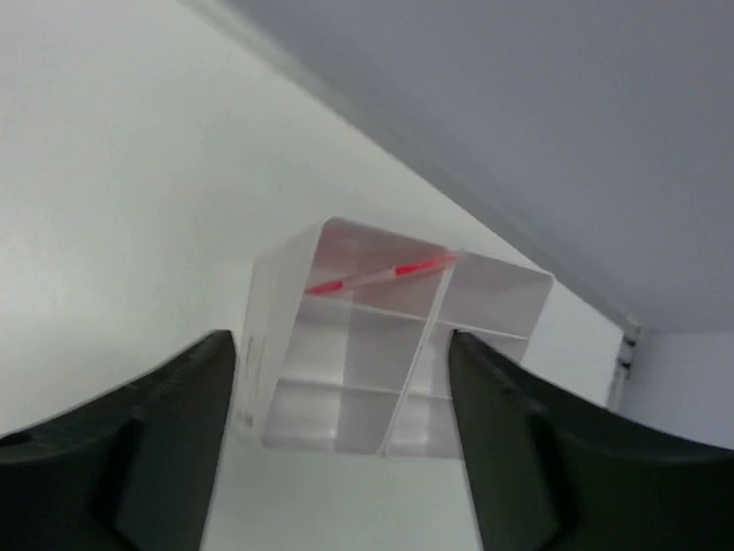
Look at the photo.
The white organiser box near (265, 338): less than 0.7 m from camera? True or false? true
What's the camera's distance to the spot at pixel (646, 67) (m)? 0.345 m from the camera.
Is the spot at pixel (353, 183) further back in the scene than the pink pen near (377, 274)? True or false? true
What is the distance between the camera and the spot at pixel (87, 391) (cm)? 35.8 cm, roughly.
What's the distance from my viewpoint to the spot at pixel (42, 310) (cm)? 35.1 cm from the camera.
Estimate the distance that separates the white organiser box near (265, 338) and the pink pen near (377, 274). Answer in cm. I'd say 9.1 cm.
